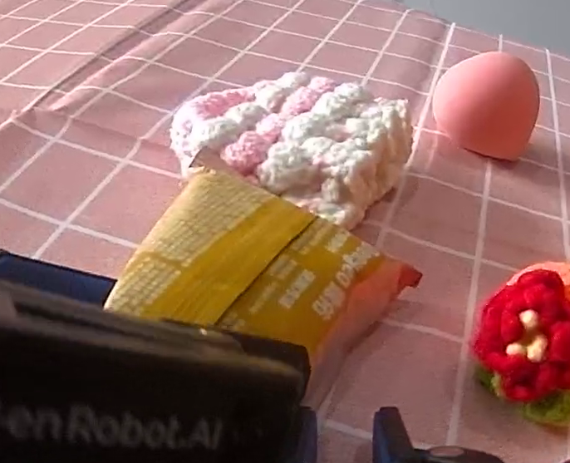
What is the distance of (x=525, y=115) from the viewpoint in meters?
0.272

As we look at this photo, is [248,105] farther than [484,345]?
Yes

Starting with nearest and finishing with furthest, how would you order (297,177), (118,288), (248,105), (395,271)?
(118,288)
(395,271)
(297,177)
(248,105)

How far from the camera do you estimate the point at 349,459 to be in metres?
0.159

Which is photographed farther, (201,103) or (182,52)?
(182,52)

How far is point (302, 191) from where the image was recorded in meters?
0.215

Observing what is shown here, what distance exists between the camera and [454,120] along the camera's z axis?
0.937 ft

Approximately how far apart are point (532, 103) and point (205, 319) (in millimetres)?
200

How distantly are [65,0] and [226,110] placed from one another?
10.33 inches

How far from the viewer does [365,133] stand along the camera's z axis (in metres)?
0.228

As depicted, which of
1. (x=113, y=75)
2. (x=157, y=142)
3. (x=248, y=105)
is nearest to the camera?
(x=248, y=105)

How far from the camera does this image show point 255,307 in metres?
0.156

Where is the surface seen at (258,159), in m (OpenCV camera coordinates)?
(-0.010, -0.026, 0.223)

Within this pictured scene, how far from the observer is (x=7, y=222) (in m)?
0.227

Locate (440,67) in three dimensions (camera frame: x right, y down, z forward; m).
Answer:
(0.097, -0.105, 0.379)

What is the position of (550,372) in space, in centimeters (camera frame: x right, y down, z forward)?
(6.9, 3.7, 15.1)

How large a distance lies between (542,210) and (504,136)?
0.132 ft

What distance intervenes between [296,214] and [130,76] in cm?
18.1

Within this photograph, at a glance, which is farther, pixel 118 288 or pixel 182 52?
pixel 182 52

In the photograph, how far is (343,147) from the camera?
0.219 metres

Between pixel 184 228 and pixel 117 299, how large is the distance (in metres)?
0.031

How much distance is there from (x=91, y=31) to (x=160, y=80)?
99 millimetres

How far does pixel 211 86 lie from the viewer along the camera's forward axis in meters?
0.328
